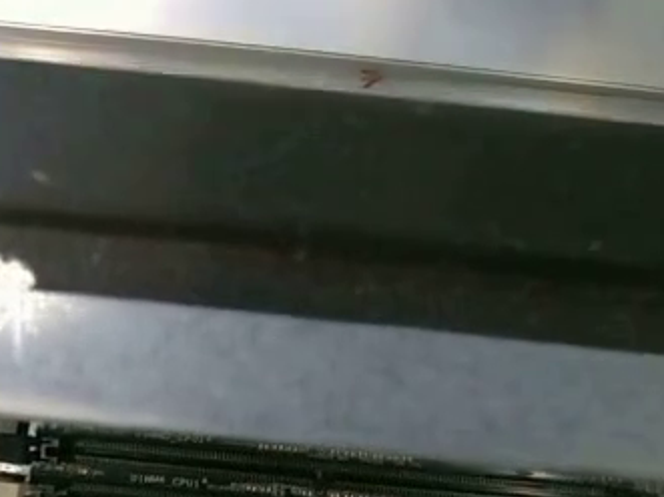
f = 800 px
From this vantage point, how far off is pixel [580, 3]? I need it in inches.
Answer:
9
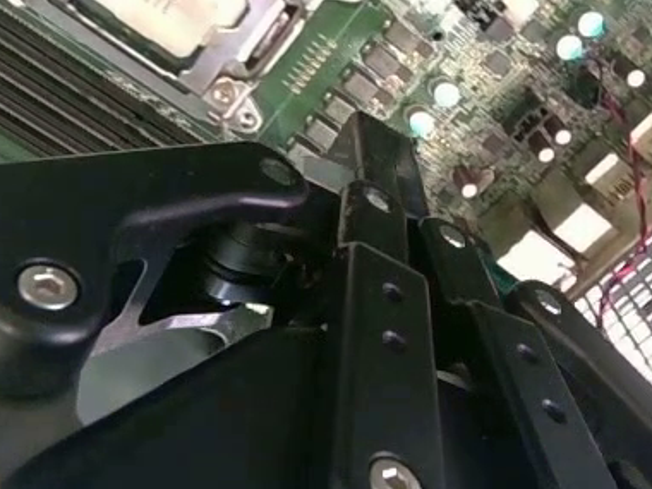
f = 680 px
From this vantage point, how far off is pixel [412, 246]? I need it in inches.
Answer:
5
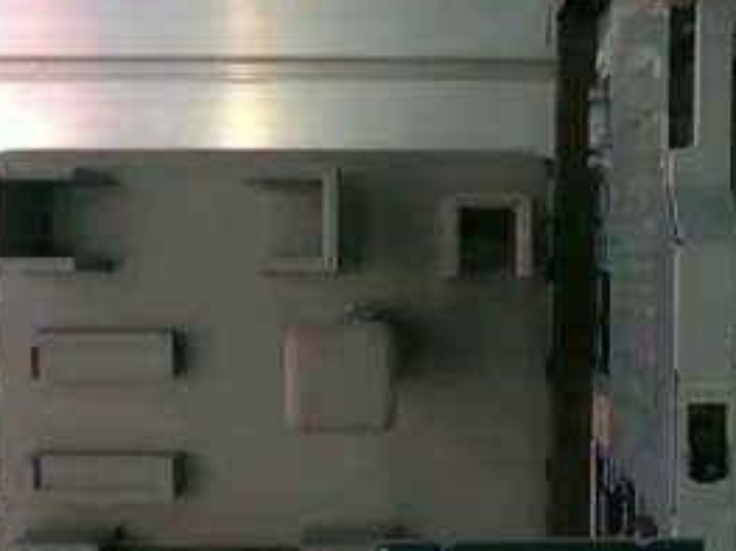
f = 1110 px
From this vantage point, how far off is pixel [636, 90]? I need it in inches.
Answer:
13
